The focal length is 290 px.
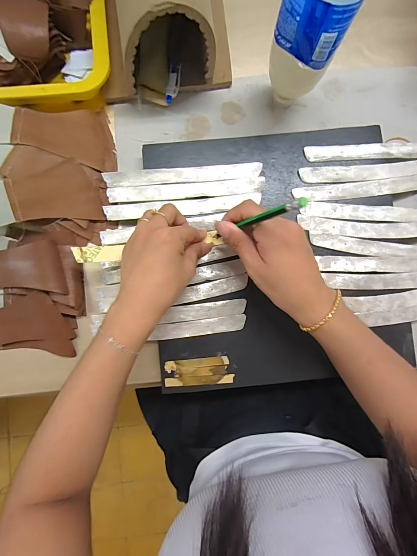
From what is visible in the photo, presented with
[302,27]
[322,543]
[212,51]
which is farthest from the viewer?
[212,51]

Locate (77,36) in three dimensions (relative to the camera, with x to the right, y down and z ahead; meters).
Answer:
(-0.167, -0.307, 0.373)

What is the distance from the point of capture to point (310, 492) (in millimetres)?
222

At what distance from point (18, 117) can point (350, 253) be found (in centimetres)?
41.8

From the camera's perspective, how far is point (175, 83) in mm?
368

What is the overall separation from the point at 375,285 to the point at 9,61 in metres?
0.487

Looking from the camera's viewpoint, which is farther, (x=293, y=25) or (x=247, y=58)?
(x=247, y=58)

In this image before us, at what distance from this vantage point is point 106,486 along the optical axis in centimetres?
105.7

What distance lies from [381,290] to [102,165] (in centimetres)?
37.9

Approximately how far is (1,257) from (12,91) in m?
0.189

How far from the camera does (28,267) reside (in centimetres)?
35.7

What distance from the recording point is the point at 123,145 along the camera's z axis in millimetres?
382

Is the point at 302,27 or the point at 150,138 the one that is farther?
the point at 150,138

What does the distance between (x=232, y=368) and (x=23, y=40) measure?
0.433 m

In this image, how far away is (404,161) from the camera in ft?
1.218

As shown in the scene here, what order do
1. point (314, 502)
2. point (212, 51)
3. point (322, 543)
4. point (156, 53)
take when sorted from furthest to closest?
point (156, 53), point (212, 51), point (314, 502), point (322, 543)

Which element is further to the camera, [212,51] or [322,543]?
[212,51]

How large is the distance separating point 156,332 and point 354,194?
0.963ft

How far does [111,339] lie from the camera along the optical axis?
0.886ft

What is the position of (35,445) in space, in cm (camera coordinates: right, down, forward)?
(-16.0, 15.6, 27.2)

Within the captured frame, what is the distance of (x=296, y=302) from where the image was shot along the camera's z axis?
275 mm

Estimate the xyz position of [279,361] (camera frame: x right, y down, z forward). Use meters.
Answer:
(0.086, 0.101, 0.354)

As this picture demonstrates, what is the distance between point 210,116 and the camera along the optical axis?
1.266 feet
